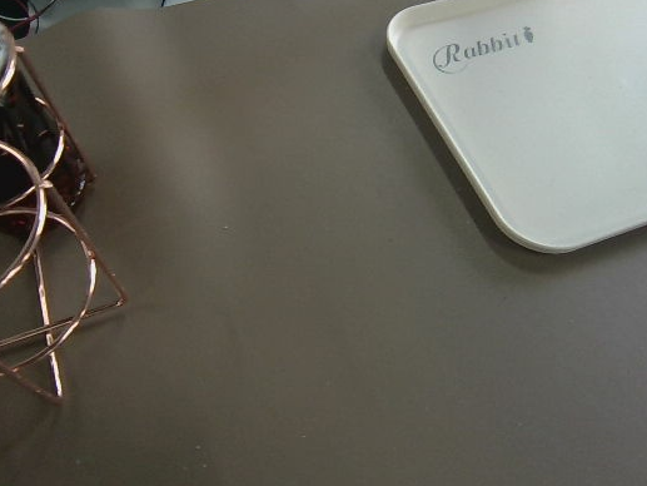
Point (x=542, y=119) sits 16 inches from the camera.
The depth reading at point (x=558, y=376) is 12 inches.
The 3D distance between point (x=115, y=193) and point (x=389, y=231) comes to 7 inches.
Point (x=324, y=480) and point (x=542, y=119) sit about 11 inches from each other.
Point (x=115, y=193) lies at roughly 14 inches from the camera.
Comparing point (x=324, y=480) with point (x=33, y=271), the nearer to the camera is point (x=324, y=480).
